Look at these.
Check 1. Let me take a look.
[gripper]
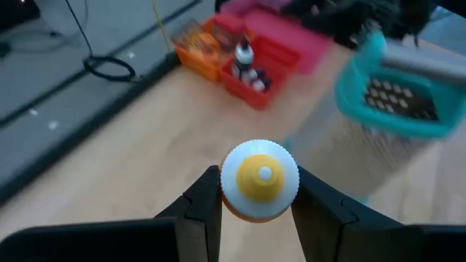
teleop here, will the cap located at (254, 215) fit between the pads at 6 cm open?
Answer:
Yep.
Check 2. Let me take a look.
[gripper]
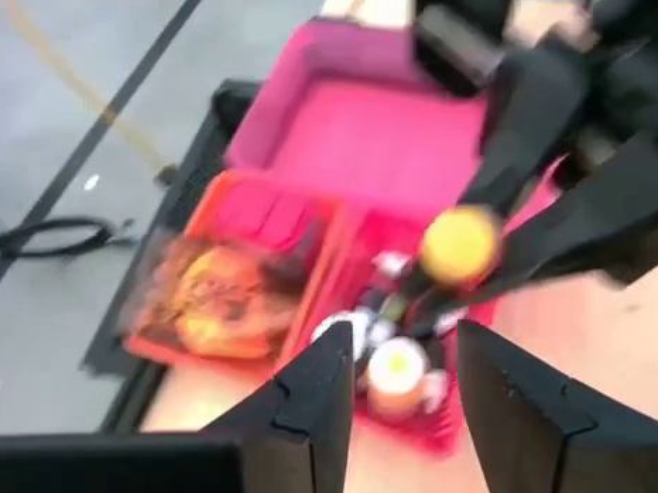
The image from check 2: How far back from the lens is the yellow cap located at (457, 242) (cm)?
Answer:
Roughly 12.7 cm.
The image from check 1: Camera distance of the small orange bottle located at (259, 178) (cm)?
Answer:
7.5 cm.
